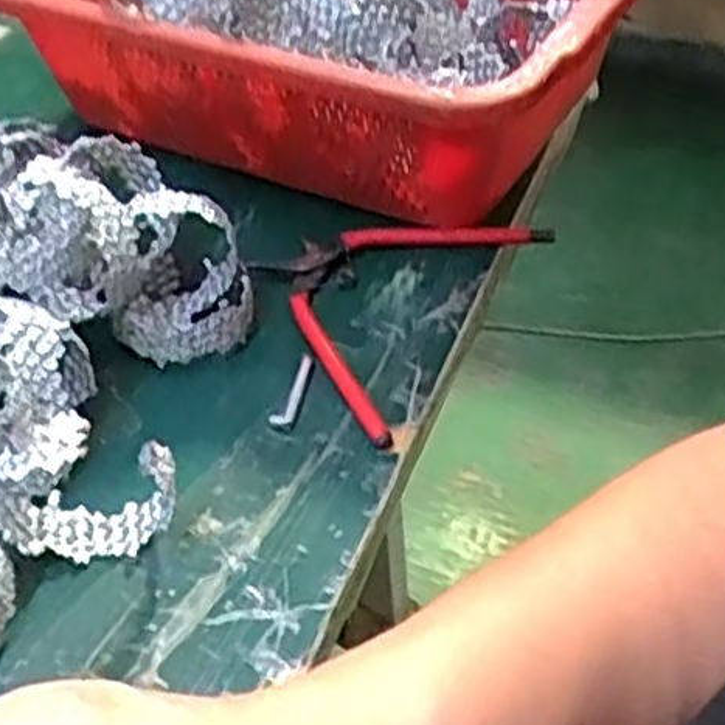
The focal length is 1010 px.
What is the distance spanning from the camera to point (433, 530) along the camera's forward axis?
1232mm

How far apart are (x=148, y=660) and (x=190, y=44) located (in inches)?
10.91

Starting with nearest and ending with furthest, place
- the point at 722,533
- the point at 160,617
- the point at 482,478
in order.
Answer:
the point at 722,533 → the point at 160,617 → the point at 482,478

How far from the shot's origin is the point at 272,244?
51.7cm

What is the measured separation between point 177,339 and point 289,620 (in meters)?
0.139

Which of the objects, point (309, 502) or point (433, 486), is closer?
point (309, 502)

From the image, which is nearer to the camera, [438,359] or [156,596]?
[156,596]

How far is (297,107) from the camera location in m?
0.479

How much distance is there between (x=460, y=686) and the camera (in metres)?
0.248

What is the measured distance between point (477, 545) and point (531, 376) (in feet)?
0.909

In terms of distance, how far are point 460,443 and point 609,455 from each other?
20.0 centimetres

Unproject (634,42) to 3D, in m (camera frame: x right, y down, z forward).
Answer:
(0.514, -0.606, 1.858)

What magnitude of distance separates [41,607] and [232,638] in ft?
0.237

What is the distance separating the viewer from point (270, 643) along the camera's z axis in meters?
0.358

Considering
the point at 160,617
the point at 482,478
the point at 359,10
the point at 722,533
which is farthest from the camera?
the point at 482,478

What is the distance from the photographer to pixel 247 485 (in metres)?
0.409

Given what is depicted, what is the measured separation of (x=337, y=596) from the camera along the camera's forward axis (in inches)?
14.58

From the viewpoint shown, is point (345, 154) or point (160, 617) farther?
point (345, 154)

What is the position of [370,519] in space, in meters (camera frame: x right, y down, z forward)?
(0.003, 0.061, 0.393)

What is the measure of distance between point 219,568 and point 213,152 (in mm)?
254

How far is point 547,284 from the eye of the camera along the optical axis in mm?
1510

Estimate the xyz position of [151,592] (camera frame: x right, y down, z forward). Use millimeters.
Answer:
(-77, 84, 376)

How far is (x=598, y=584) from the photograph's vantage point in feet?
0.943
